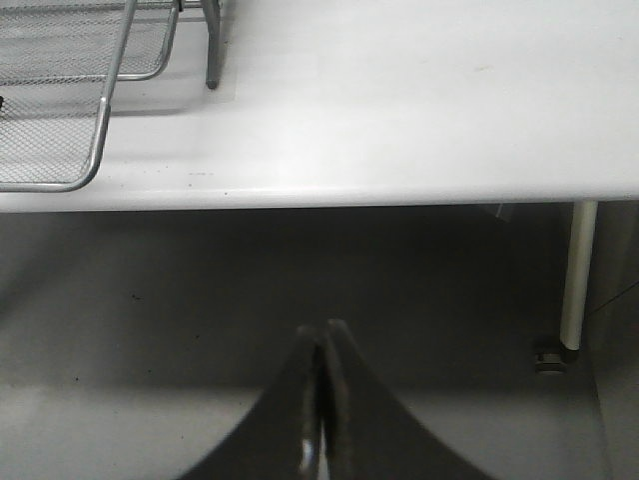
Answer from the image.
- pixel (225, 275) to pixel (34, 419) straight line (mm): 507
- shallower of pixel (353, 430) and the table leg: pixel (353, 430)
- estimated depth of pixel (603, 419) (mm): 927
